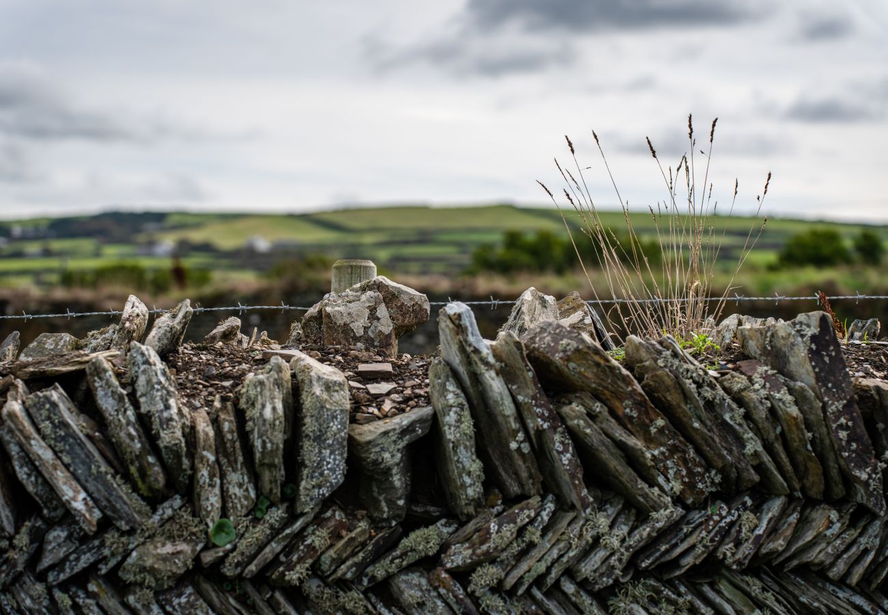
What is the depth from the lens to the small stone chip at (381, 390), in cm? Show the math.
Edges: (366, 389), (397, 385)
Real size parallel to the image plane ≈ 18.4 cm
Apparent size = √((397 − 366)² + (389 − 385)²) = 31 px
Focal length ≈ 760 px
Depth = focal length × real size ÷ apparent size = 760 × 18.4 ÷ 31 = 451.1 cm
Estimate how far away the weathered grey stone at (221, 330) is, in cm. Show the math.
Edges: (204, 337), (239, 337)
Real size parallel to the image plane ≈ 25.9 cm
Apparent size = 239 − 204 = 35 px
Depth = focal length × real size ÷ apparent size = 760 × 25.9 ÷ 35 = 562.4 cm
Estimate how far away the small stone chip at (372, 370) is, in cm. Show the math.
Edges: (356, 371), (392, 370)
Real size parallel to the image plane ≈ 22.8 cm
Apparent size = √((392 − 356)² + (371 − 370)²) = 36 px
Depth = focal length × real size ÷ apparent size = 760 × 22.8 ÷ 36 = 481.3 cm
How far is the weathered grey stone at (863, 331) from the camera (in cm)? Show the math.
Edges: (847, 331), (880, 328)
Real size parallel to the image plane ≈ 28.8 cm
Apparent size = √((880 − 847)² + (331 − 328)²) = 33 px
Depth = focal length × real size ÷ apparent size = 760 × 28.8 ÷ 33 = 663.3 cm
